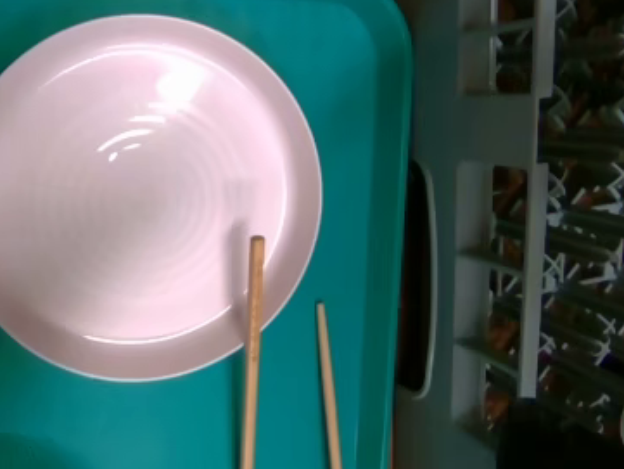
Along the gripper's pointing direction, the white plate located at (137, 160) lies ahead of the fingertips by 20.9 centimeters.
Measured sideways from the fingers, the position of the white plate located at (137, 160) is 5.0 centimeters to the left.
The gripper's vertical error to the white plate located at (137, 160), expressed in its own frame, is 3.0 centimeters down.
